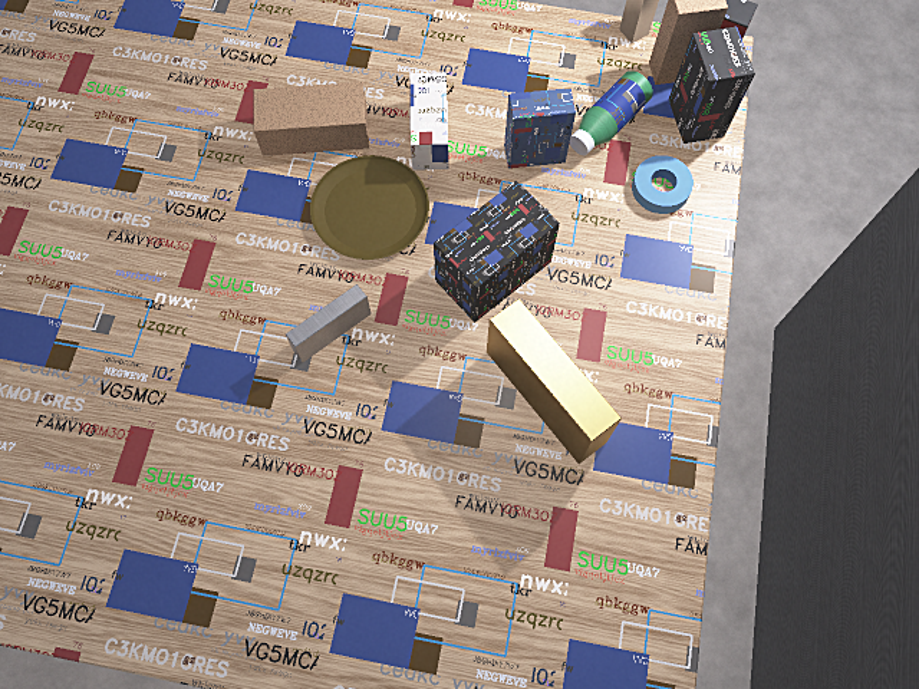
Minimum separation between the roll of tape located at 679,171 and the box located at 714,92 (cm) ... 3.8
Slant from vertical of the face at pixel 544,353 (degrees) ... 90
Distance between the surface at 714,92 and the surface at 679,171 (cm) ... 10.2
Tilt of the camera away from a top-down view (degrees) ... 21
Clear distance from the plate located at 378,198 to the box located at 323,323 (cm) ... 5.0
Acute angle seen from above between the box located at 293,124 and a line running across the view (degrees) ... 5
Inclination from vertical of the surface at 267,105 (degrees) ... 90
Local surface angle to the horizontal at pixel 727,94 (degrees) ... 90
